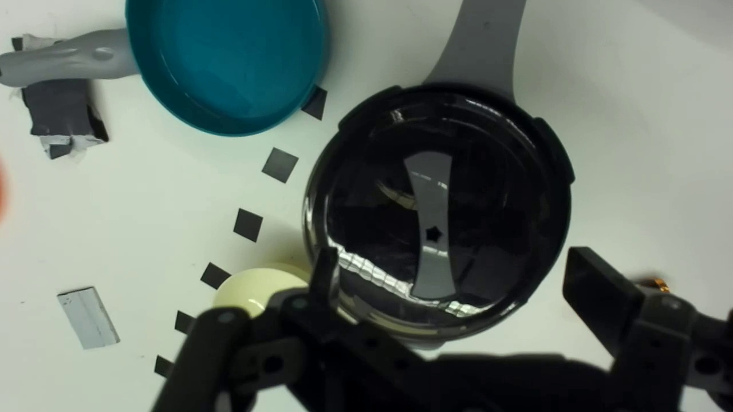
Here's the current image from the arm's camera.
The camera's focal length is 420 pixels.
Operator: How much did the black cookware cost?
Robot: I can't tell its price from a photo.
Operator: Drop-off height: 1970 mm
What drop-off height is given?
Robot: The drop-off height is 1970 mm.
Operator: Is the blue pan at (229, 62) set back farther from the camera than point (460, 133)? Reply YES or NO.
Robot: YES.
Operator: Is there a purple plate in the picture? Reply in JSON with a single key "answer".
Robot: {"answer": "no"}
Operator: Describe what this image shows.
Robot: A top-down view of a white surface with a large covered black pan, a teal pan, a pale yellow round item, a small grey block and some dark square patches, with black gripper parts along the bottom.
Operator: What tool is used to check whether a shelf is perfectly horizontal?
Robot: A spirit level.
